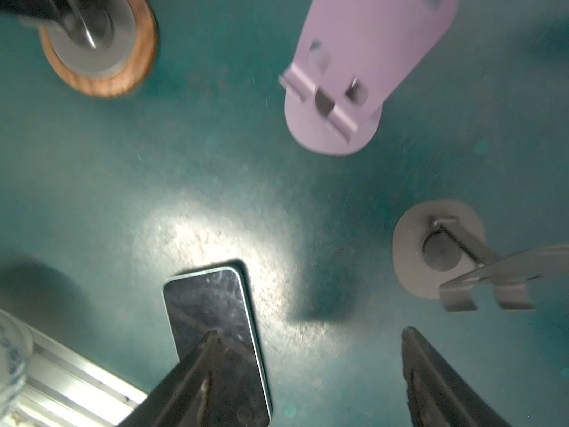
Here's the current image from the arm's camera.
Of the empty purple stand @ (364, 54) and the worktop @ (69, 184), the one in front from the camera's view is the empty purple stand.
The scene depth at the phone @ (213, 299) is 0.22 m.
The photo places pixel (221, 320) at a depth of 0.22 m.
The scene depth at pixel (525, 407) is 0.21 m.
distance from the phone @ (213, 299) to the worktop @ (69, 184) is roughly 0.16 m
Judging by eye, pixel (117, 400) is 0.25 m from the camera.
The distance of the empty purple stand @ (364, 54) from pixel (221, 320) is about 0.22 m.
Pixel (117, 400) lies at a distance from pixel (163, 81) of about 0.28 m.
